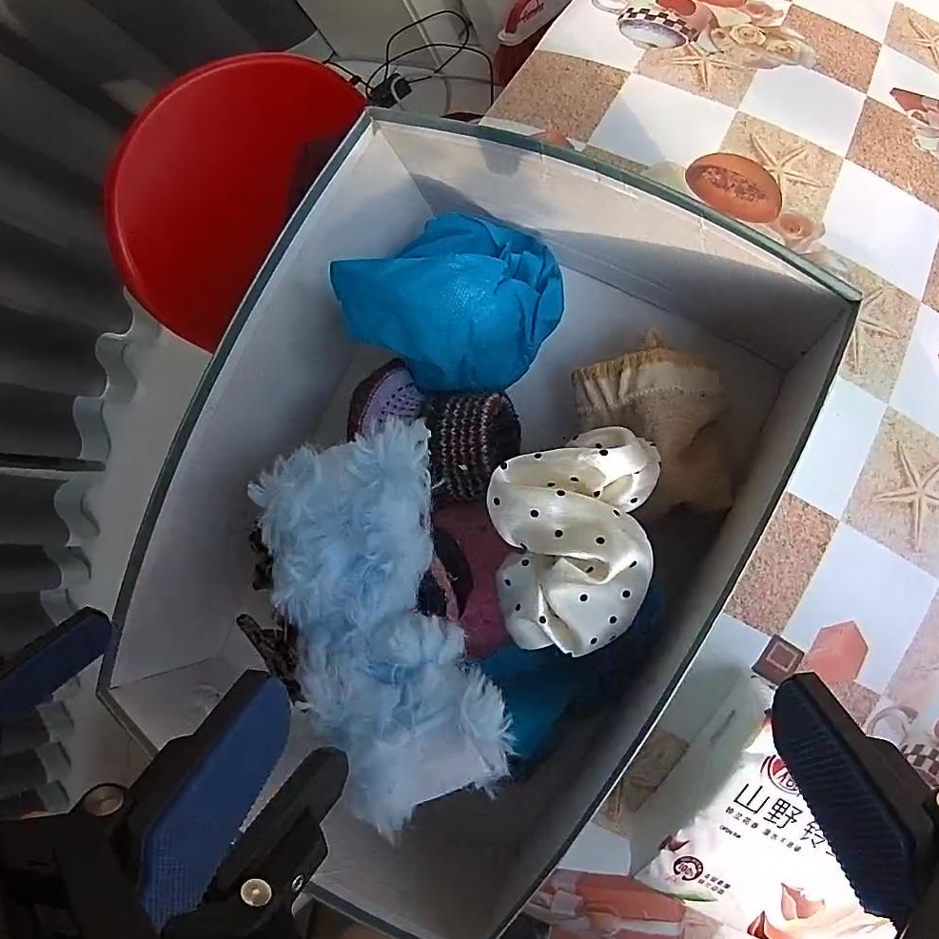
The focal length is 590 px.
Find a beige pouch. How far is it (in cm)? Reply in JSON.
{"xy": [657, 410], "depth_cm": 22.1}
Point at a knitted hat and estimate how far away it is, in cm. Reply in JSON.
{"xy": [472, 429], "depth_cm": 22.7}
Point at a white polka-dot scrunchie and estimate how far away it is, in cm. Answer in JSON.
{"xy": [581, 553], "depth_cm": 18.5}
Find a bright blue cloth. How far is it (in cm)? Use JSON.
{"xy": [448, 296], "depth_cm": 20.9}
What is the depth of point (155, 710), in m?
0.223
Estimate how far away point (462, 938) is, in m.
0.189
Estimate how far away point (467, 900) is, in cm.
21.6
